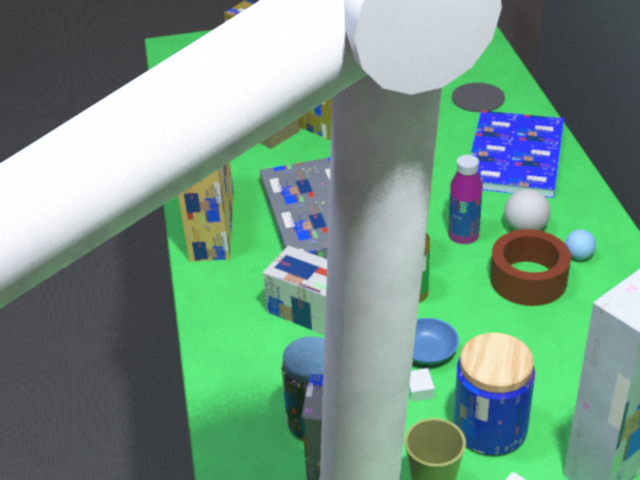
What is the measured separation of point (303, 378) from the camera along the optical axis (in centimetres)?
113.9

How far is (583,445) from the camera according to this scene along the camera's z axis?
1099 millimetres

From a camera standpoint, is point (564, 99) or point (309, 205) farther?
point (564, 99)

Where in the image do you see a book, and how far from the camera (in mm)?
[518,151], 1623 mm

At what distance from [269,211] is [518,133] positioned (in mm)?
438

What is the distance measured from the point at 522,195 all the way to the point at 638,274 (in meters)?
0.46

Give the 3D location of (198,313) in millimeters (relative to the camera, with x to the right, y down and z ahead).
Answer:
(-168, 101, 1392)

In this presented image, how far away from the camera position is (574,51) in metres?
2.02

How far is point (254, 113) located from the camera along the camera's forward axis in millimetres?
592

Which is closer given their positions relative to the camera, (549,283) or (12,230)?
(12,230)

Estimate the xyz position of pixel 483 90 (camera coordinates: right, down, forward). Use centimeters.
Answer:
(29.1, -26.6, 179.3)

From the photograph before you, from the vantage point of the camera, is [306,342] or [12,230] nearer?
[12,230]

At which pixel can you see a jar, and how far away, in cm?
(494, 393), 111.6 cm

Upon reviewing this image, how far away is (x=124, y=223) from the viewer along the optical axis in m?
0.60

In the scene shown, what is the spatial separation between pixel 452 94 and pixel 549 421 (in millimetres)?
744

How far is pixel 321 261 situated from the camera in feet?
4.42

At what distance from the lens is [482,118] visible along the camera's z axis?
66.99 inches

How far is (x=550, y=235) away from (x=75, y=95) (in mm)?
2252

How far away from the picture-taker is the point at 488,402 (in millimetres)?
1121
